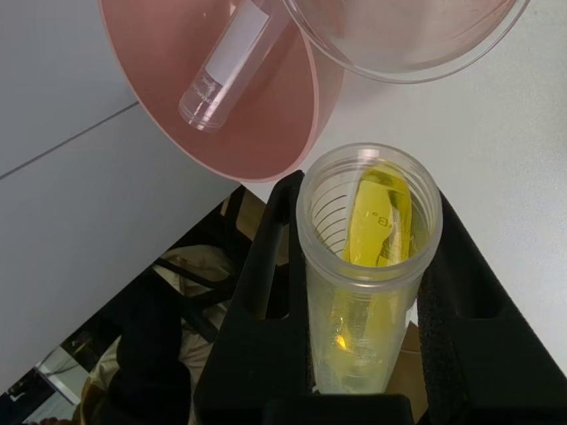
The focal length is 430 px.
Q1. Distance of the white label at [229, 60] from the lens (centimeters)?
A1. 24.2 cm

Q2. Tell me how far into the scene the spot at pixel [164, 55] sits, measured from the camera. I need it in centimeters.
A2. 28.1 cm

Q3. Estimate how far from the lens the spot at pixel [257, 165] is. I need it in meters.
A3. 0.264 m

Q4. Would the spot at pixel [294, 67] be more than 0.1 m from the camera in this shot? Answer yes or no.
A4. Yes

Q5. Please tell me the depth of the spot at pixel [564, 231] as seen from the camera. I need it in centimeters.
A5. 24.0 cm

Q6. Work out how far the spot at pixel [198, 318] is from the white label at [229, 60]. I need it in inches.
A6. 31.8 in

